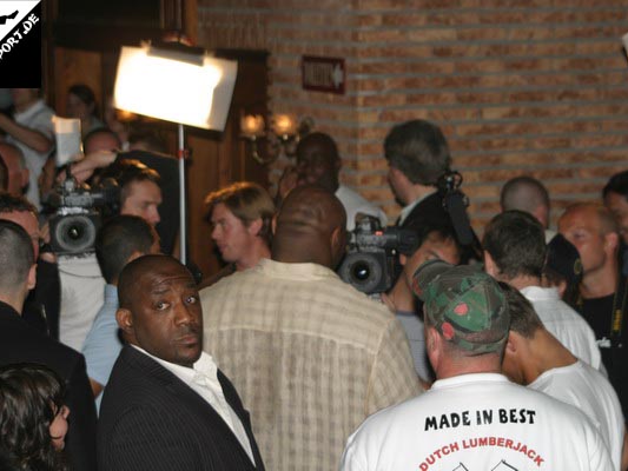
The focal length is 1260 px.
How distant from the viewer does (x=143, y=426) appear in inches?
143

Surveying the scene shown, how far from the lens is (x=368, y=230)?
5.56 metres

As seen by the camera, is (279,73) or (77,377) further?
(279,73)

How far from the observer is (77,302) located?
19.9 feet

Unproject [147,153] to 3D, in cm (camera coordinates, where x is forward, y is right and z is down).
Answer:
(780, -103, -51)

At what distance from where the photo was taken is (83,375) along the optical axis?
437cm

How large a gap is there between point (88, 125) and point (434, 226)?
5.84 metres

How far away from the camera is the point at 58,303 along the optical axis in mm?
6047

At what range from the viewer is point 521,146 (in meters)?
8.50

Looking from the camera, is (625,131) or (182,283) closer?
(182,283)

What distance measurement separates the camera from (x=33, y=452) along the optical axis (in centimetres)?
322

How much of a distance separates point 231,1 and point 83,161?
129 inches

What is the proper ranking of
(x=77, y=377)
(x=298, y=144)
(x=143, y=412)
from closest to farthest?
(x=143, y=412), (x=77, y=377), (x=298, y=144)

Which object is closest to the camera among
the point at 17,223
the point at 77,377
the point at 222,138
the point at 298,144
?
the point at 77,377

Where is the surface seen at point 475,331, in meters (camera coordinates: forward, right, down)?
(3.35, 0.43, 0.25)

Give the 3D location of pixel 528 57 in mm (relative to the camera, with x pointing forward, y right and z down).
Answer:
(8446, 1433, -1192)

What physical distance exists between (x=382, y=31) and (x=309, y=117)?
0.94 metres

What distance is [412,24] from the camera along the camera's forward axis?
26.8ft

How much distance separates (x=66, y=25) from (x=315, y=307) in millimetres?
8885

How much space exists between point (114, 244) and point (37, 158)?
17.1ft

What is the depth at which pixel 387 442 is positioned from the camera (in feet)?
10.8

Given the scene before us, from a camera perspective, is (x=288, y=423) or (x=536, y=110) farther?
(x=536, y=110)

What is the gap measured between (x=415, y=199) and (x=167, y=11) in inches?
184
